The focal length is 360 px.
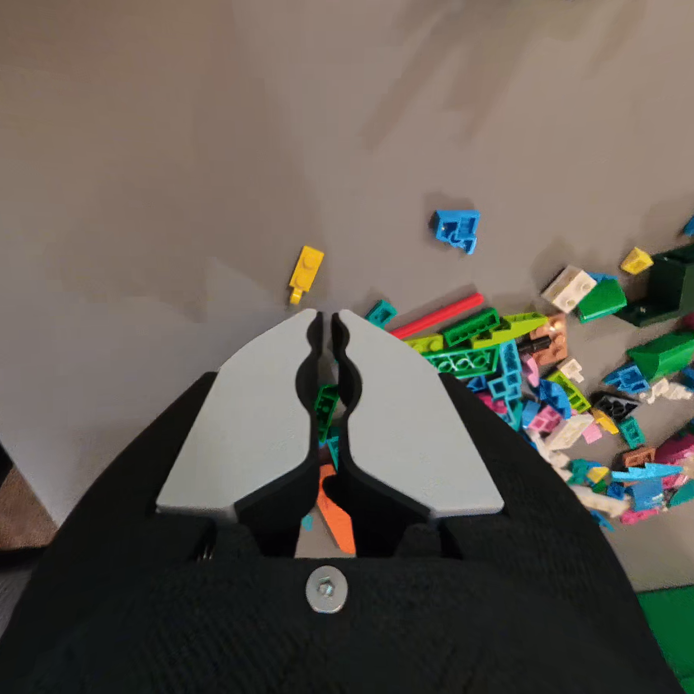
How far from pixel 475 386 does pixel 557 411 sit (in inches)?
1.59

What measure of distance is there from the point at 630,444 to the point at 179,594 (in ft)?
0.780

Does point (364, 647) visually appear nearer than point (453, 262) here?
Yes

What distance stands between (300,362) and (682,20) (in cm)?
16.6

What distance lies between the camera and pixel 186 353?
15.0 centimetres

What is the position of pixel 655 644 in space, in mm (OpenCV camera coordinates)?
(40, 39, 51)

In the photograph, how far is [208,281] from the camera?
13.7cm

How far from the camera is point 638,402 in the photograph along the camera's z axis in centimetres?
19.1

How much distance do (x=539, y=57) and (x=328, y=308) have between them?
0.361 feet

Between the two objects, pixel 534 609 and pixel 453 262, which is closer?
pixel 534 609

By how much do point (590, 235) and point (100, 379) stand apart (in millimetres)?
211

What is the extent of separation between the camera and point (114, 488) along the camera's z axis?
0.216 ft

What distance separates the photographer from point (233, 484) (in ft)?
0.222

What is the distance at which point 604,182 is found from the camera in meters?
0.143

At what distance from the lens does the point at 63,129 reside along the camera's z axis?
0.108 metres

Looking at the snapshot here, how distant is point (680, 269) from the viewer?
0.491ft

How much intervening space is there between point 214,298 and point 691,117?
0.617ft

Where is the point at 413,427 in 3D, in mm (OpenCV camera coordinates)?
(14, 18, 81)

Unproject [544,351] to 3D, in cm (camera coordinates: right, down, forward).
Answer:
(9.0, 0.2, 17.2)

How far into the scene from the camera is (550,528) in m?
0.063
